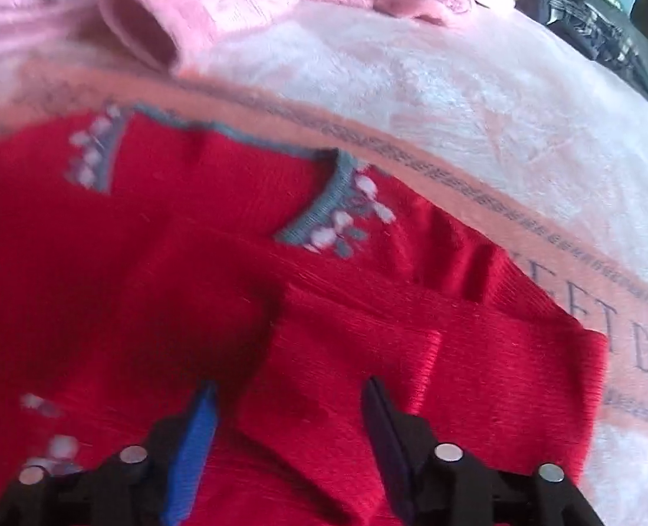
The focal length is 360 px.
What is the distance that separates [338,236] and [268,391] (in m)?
0.090

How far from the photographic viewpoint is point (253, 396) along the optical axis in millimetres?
134

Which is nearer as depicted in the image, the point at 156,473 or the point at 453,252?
the point at 156,473

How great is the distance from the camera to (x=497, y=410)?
0.150 metres

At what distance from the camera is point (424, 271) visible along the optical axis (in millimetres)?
191

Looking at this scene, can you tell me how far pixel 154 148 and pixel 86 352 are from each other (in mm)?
138

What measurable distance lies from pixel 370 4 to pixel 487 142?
28.2 cm

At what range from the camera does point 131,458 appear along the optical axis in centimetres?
6.7

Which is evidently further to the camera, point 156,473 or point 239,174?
point 239,174

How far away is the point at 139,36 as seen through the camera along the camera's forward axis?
0.825 feet

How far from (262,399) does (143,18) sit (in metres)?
0.315

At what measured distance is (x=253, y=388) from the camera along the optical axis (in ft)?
0.442

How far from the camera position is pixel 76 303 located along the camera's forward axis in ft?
0.456

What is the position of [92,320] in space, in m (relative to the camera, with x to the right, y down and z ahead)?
(-0.102, 0.024, 0.136)

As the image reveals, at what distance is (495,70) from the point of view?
37.4cm

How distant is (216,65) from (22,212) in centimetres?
20.1

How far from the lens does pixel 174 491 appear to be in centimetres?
6.3

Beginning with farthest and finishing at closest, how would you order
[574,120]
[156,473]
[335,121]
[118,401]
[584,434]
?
[574,120] → [335,121] → [584,434] → [118,401] → [156,473]

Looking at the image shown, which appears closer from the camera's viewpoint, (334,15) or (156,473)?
(156,473)

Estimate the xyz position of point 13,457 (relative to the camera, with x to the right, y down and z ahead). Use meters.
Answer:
(-0.143, 0.088, 0.103)

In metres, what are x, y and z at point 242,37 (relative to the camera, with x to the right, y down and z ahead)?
(-0.074, -0.223, 0.301)

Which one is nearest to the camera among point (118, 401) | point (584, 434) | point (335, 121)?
point (118, 401)

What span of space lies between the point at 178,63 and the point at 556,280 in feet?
1.078
